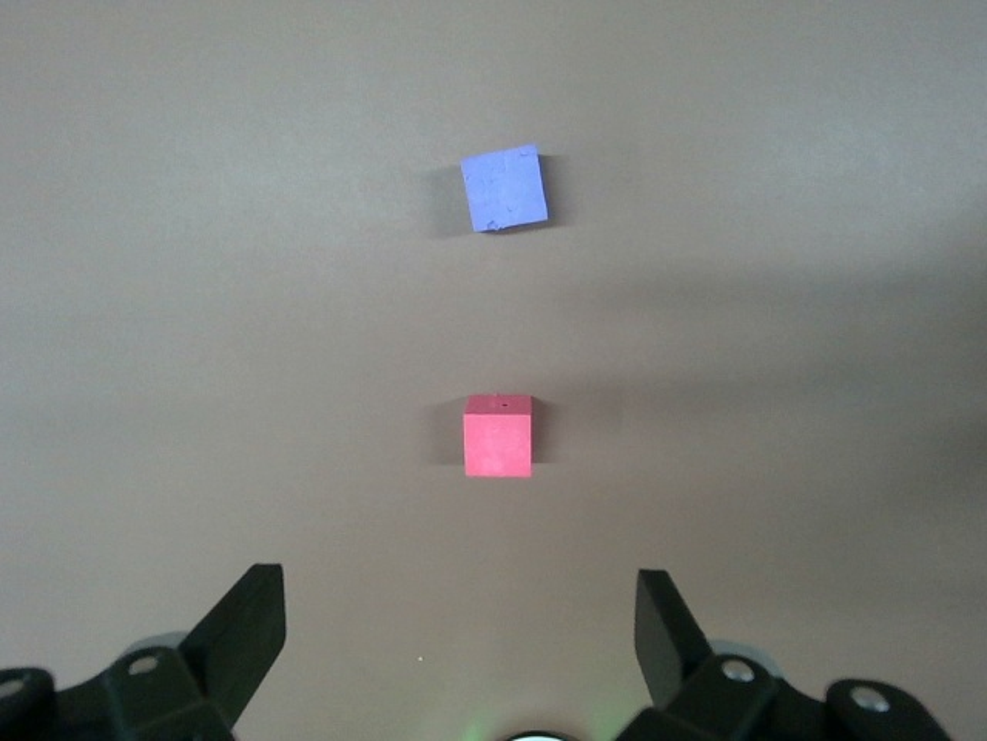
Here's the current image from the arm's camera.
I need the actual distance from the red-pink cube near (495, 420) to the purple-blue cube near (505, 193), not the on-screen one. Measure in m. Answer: 0.192 m.
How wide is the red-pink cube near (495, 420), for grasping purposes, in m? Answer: 0.059 m.
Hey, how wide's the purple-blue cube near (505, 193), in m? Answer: 0.059 m.
